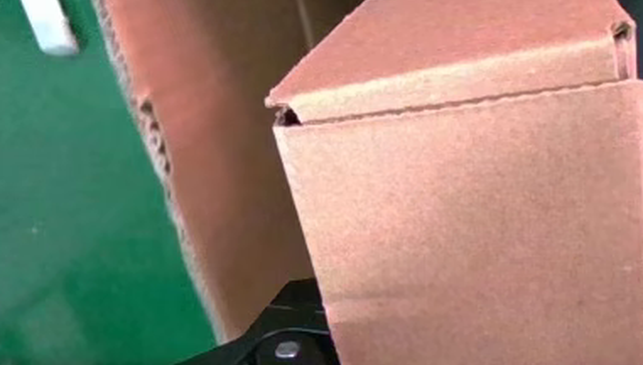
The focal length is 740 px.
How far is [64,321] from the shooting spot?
4.658ft

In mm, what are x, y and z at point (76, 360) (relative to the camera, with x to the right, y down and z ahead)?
(-458, 342, 1463)

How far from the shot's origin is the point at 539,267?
0.356 feet

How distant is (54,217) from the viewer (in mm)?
1301

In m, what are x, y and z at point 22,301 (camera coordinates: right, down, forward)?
(-0.539, 0.222, 1.432)

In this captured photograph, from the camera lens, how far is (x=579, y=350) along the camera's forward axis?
0.11m

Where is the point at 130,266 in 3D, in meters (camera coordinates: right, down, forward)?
(-0.314, 0.143, 1.295)

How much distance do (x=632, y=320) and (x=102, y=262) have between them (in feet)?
4.21

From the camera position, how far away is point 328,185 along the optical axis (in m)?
0.11

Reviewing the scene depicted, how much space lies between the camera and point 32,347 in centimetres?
148.8

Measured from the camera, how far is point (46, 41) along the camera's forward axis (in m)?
1.12

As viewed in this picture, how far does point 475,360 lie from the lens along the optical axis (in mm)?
119

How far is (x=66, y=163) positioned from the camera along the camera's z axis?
1235 millimetres
